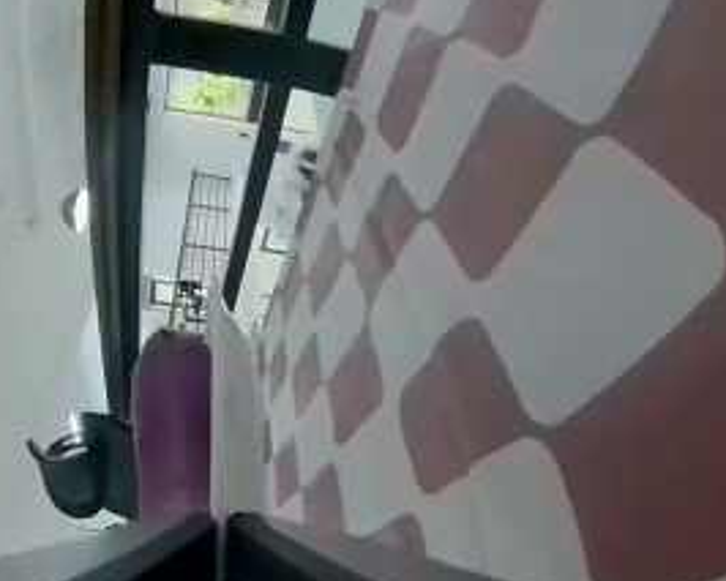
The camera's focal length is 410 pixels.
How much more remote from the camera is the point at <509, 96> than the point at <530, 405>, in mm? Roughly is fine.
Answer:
35 millimetres.
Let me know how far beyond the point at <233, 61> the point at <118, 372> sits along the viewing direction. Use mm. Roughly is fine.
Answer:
315 millimetres.
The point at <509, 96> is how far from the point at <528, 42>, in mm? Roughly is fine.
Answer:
27 millimetres.
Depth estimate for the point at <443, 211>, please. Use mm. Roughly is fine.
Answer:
239 millimetres.
